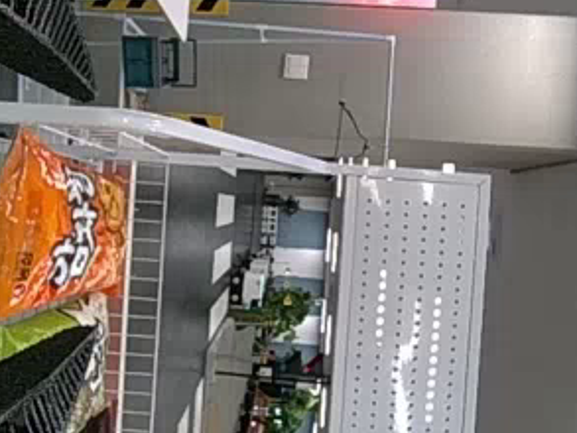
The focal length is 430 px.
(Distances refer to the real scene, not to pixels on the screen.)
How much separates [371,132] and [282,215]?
6188mm

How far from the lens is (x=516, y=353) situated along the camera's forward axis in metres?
2.735

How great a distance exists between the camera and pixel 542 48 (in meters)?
2.161

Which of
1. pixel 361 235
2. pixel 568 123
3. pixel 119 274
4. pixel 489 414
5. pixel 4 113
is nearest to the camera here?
pixel 4 113

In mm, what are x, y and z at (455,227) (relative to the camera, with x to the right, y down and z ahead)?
(224, 15, 583)

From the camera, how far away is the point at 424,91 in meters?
2.173

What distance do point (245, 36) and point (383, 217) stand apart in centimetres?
189.7

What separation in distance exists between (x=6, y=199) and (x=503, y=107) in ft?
7.544

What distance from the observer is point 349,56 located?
2.179 metres

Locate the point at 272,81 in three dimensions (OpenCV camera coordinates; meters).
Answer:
(-0.084, -0.693, 2.182)

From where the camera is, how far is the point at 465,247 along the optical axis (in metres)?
0.583

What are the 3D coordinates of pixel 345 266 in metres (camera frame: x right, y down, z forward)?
(0.076, 0.068, 0.581)

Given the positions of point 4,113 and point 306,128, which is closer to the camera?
point 4,113

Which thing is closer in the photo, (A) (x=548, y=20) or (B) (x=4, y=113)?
(B) (x=4, y=113)

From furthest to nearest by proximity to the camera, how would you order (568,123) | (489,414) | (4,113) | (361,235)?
(489,414) > (568,123) > (361,235) > (4,113)

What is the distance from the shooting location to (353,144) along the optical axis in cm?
215.7

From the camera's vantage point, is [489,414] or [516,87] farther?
[489,414]

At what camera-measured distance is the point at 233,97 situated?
2.186 meters

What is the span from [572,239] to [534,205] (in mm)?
416

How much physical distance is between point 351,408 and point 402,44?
2.021 metres

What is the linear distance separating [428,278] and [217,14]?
78.00 inches

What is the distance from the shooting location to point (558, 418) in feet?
7.540

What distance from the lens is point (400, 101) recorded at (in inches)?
85.77
